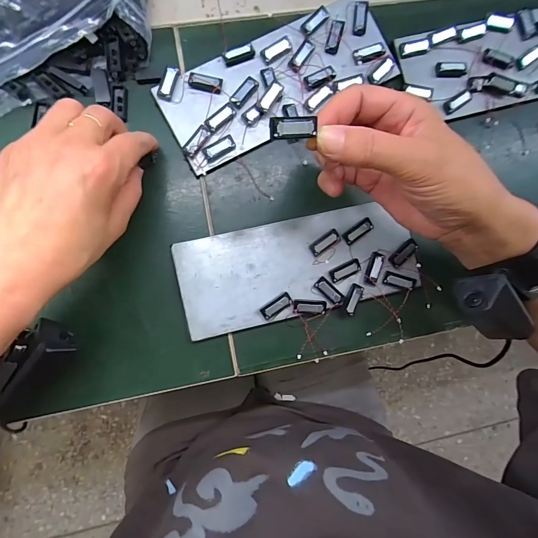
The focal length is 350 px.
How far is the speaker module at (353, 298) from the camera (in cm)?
29.7
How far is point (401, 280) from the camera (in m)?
0.297
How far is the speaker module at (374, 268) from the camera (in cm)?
29.9
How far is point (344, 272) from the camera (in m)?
0.295
